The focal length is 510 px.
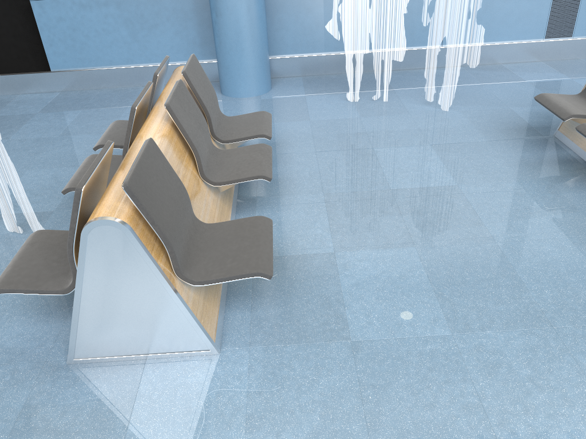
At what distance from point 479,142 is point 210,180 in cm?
246

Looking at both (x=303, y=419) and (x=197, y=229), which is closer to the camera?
(x=303, y=419)

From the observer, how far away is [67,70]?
6121 millimetres

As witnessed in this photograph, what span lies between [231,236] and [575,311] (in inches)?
69.7

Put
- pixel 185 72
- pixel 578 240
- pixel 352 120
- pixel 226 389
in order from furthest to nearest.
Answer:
1. pixel 352 120
2. pixel 185 72
3. pixel 578 240
4. pixel 226 389

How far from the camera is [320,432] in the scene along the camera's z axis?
2041 millimetres

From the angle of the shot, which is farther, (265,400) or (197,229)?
(197,229)

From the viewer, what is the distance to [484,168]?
154 inches

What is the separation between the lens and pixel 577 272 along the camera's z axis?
9.21 feet

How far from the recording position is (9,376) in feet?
7.80

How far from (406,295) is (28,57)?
5.88 metres

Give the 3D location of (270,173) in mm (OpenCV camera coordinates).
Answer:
(-138, -288, 3173)

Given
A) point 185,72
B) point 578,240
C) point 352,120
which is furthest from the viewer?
point 352,120

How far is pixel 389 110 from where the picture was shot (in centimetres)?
508

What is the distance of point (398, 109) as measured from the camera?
5100 millimetres

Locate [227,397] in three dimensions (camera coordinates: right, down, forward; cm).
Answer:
(-29, 78, 221)

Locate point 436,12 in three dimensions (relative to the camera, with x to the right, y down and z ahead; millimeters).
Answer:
(1307, -1886, 4626)

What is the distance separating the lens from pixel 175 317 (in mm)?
2300

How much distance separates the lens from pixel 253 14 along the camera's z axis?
5.25m

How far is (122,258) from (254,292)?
0.89m

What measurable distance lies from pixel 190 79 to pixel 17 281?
1762 millimetres

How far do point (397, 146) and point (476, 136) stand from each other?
73 centimetres

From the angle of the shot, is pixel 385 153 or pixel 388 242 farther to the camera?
pixel 385 153
